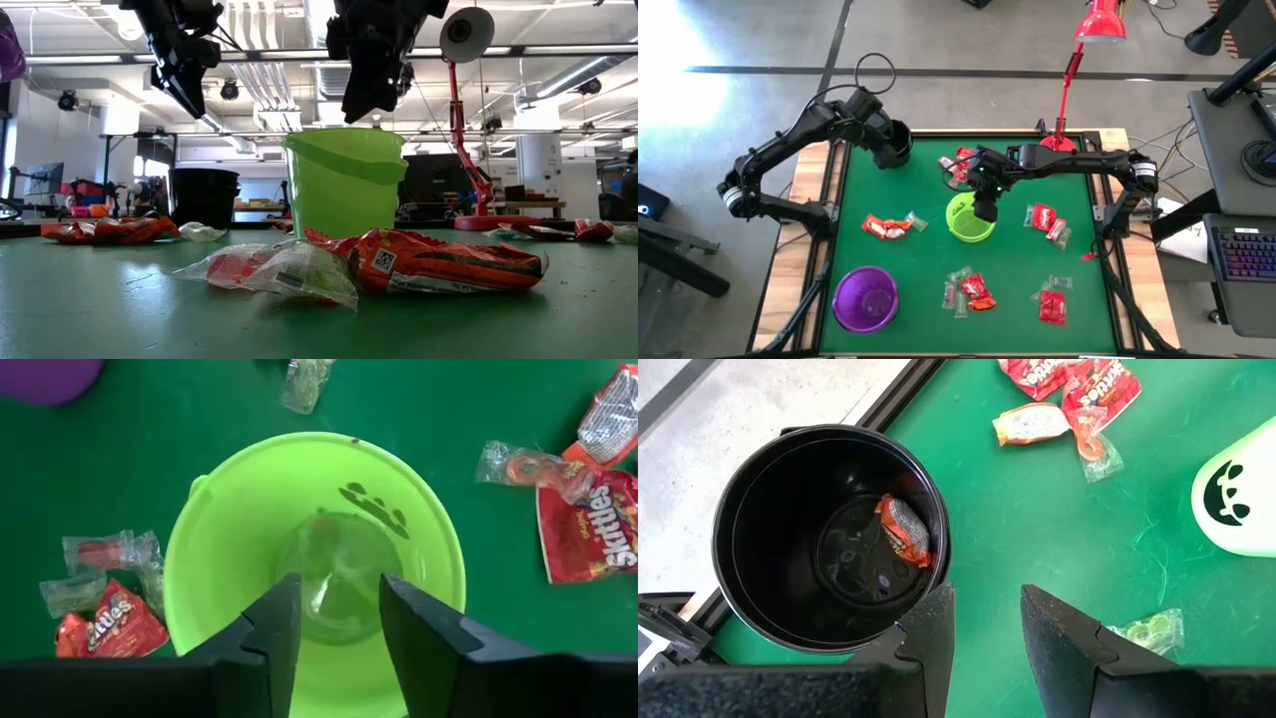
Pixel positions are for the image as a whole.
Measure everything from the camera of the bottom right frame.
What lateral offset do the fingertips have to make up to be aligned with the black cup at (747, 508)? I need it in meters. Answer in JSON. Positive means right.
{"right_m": -0.156}

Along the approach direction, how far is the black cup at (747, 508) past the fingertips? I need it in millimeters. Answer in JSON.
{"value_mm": 117}

